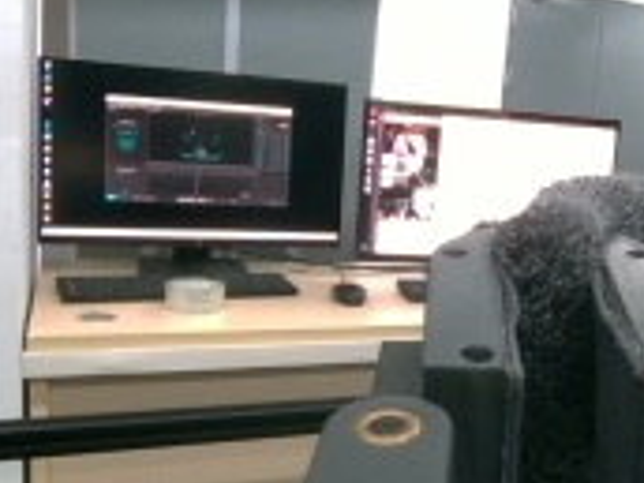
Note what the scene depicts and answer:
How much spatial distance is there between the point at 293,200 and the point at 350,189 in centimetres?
13.0

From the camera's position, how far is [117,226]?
170.6cm

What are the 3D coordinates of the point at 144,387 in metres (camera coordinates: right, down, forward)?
(-0.273, 0.231, 1.339)

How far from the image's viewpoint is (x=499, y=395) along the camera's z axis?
0.08 meters

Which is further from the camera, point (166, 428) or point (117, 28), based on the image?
point (117, 28)

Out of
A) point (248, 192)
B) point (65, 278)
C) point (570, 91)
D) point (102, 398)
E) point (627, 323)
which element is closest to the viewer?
point (627, 323)

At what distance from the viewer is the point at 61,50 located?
188.1cm

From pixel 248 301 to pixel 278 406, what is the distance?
19.66 inches

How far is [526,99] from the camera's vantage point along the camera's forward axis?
16.350 feet

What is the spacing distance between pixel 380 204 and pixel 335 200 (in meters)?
0.10

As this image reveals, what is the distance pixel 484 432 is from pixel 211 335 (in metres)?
1.32

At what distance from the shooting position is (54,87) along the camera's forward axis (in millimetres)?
1642

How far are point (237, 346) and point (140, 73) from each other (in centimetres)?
63.5

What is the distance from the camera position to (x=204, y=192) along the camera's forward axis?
174.5 centimetres

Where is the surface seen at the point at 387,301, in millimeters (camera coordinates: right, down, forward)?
(135, 120, 1633)

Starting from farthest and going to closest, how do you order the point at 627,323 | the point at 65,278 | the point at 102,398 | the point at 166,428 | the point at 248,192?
1. the point at 248,192
2. the point at 65,278
3. the point at 102,398
4. the point at 166,428
5. the point at 627,323

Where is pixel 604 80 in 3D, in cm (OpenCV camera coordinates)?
(186.2, -106.7, 515.7)

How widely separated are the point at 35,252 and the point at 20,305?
392 mm

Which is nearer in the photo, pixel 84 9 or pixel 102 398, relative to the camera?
pixel 102 398

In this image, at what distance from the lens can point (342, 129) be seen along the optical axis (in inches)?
71.19

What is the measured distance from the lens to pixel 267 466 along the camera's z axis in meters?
1.47

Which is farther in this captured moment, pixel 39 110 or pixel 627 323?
pixel 39 110

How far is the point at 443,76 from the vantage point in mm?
4762
